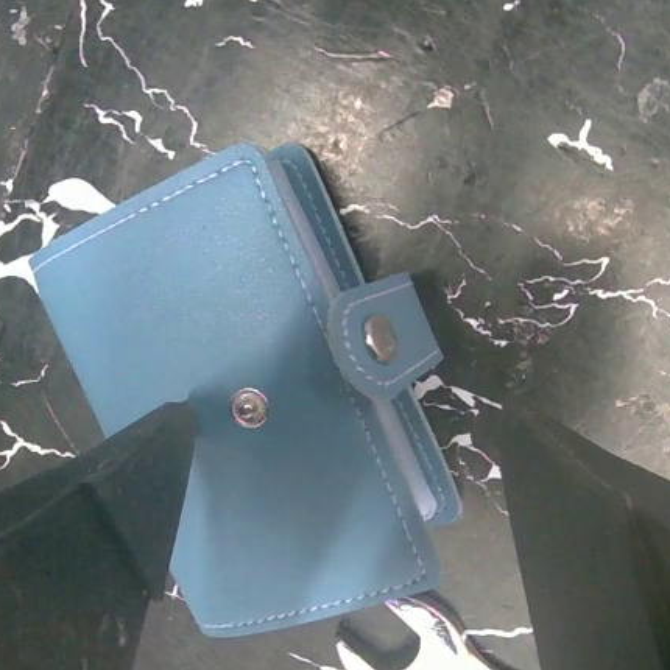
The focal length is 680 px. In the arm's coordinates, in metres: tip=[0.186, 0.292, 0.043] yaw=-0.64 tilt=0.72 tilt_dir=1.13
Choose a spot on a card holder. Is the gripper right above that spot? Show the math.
Card holder: pixel (217, 310)
Going straight down, the gripper lands at: (344, 415)
Gap right in the image ≈ -0.025 m
Gap up in the image ≈ 0.024 m
Image right, in the arm's axes = (cos(yaw), sin(yaw)) = (cos(-0.64), sin(-0.64)) = (0.802, -0.597)
Image up, in the arm's axes = (-sin(yaw), cos(yaw)) = (0.597, 0.802)
Move = gap right · image right + gap up · image up = -0.025 · (0.802, -0.597) + 0.024 · (0.597, 0.802) = (-0.006, 0.034) m
Goal = tip + move = (0.186, 0.292) + (-0.006, 0.034) = (0.180, 0.326) m
Length of the move = √((-0.006)² + 0.034²) = 0.035 m
Lined up (within 0.02 m)? 0.035 ≥ 0.02, so no
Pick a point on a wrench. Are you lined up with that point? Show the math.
Wrench: pixel (451, 650)
Going straight down, the gripper lands at: (344, 415)
Gap right in the image ≈ 0.026 m
Gap up in the image ≈ -0.074 m
Image right, in the arm's axes = (cos(yaw), sin(yaw)) = (cos(-0.64), sin(-0.64)) = (0.802, -0.597)
Image up, in the arm's axes = (-sin(yaw), cos(yaw)) = (0.597, 0.802)
Move = gap right · image right + gap up · image up = 0.026 · (0.802, -0.597) + (-0.074) · (0.597, 0.802) = (-0.023, -0.075) m
Goal = tip + move = (0.186, 0.292) + (-0.023, -0.075) = (0.163, 0.217) m
Length of the move = √((-0.023)² + (-0.075)²) = 0.078 m
Lined up (within 0.02 m)? 0.078 ≥ 0.02, so no
